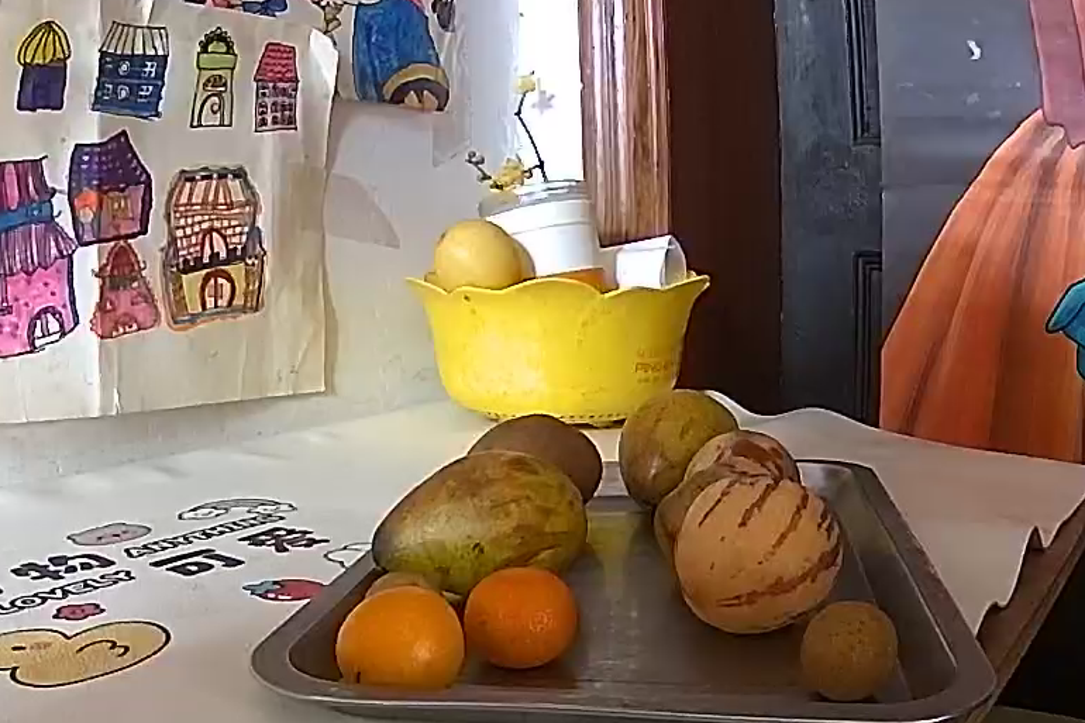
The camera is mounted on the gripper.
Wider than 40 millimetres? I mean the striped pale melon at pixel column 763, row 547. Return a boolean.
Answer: True
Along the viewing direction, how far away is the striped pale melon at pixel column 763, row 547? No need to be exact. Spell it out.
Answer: Three hundred eight millimetres.
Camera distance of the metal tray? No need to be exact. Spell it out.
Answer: Three hundred fifteen millimetres.
